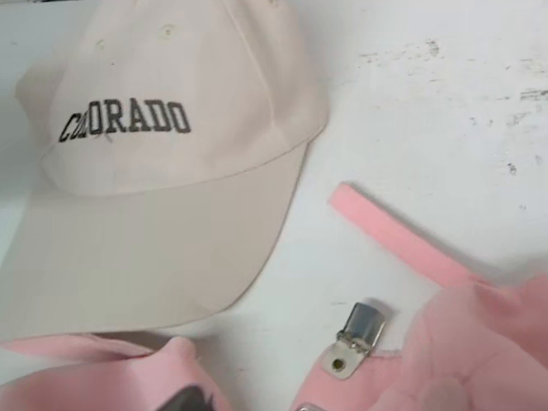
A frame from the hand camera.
Question: Between the surface at (x=2, y=28) and the metal clip at (x=361, y=328), how far is it?
Answer: 46.1 cm

Question: What's the camera depth reading for the surface at (x=503, y=42)?
Answer: 39.3 cm

Question: What's the distance from my viewpoint to the metal clip at (x=361, y=328)?
Answer: 30.1 cm

Question: Is the separation between the pink strap at (x=394, y=239) and the camera under 70 cm? Return a boolean.
Answer: true

Question: Which is the far one, the surface at (x=539, y=221) or the surface at (x=219, y=261)?
Answer: the surface at (x=219, y=261)

